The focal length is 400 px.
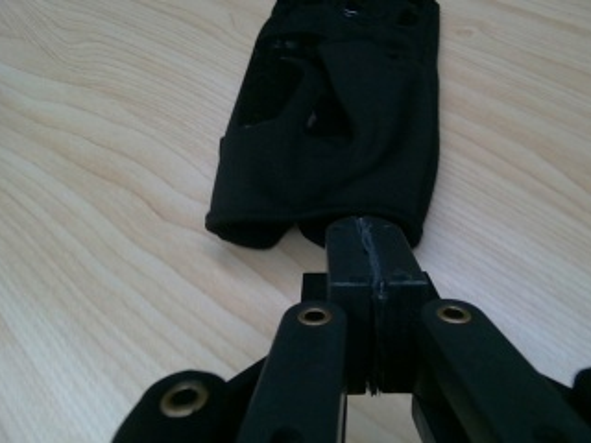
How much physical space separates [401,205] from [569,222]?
0.248 feet

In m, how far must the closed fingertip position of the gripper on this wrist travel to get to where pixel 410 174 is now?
0.06

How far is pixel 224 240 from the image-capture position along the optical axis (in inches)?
6.75

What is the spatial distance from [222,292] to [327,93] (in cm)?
10.5

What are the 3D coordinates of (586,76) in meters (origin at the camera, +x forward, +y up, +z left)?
(0.197, 0.076, -0.152)

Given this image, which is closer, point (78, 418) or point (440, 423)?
point (440, 423)

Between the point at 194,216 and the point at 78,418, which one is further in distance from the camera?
the point at 194,216

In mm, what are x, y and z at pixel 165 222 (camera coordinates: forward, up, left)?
(181, 0, 56)

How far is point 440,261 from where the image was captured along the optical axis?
0.15 m

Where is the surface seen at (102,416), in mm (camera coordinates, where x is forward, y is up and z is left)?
(141, -66, 65)

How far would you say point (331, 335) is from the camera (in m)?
0.06

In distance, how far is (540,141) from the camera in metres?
0.18

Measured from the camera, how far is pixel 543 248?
0.496 ft

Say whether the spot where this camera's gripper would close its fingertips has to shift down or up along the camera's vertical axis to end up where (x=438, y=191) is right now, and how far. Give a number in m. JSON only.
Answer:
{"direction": "up", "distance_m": 0.020}

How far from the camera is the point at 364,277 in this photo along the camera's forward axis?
75 mm

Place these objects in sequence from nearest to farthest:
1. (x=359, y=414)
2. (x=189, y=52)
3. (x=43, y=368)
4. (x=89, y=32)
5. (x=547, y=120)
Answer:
(x=359, y=414)
(x=43, y=368)
(x=547, y=120)
(x=189, y=52)
(x=89, y=32)

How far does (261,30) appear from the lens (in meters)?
0.23

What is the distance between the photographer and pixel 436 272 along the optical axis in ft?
0.50

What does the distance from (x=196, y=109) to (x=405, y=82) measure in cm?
10.9

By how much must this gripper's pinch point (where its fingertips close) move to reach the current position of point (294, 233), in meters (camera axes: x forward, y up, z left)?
(0.058, 0.001, 0.018)

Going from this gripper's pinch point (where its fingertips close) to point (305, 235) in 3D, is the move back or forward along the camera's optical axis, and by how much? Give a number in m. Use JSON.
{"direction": "forward", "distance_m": 0.052}

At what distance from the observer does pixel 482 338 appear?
6.1cm

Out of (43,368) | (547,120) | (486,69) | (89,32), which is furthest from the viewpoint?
(89,32)

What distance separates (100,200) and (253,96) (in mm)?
86

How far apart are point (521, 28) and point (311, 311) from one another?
23.9 centimetres

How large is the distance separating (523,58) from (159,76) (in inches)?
8.06

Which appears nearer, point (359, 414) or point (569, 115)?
point (359, 414)
